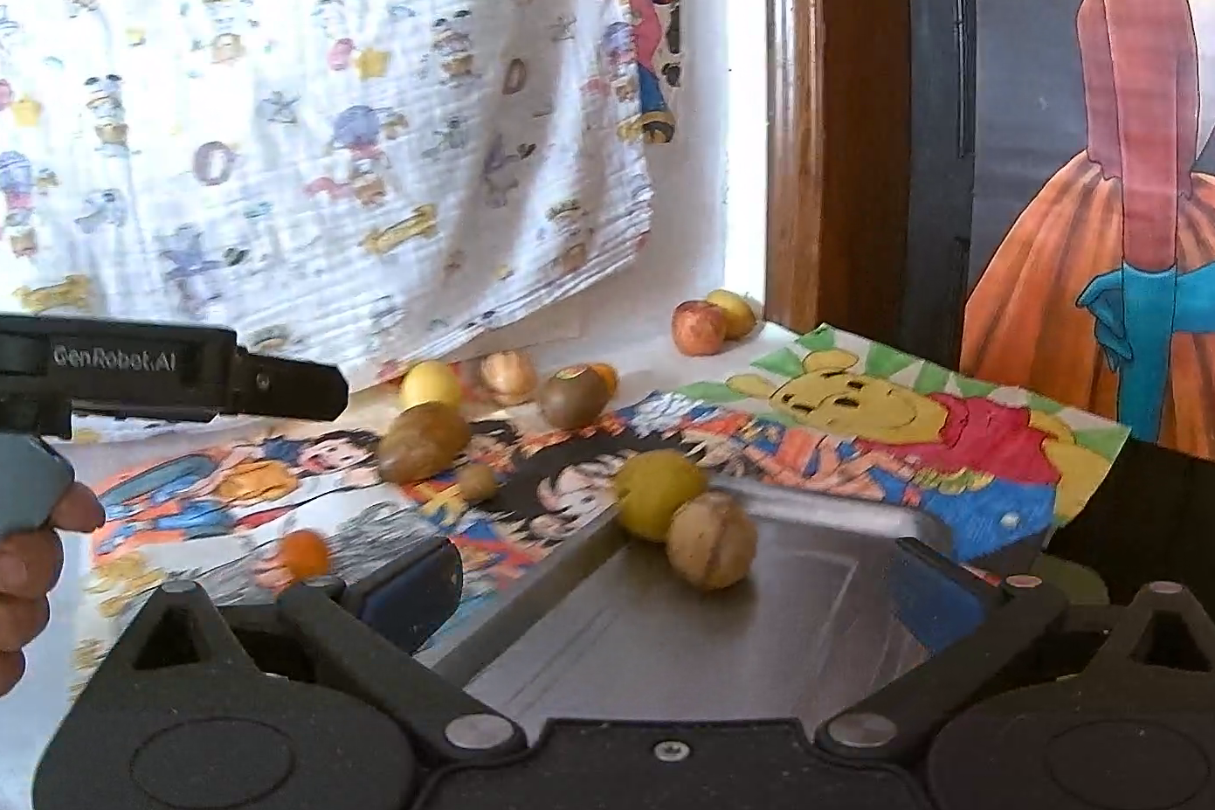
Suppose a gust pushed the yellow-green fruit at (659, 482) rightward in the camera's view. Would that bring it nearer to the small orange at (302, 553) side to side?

no

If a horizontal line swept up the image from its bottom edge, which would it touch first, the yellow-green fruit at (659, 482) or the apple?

the yellow-green fruit

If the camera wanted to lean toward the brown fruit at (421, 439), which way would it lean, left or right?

left

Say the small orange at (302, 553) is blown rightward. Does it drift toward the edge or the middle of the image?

the middle

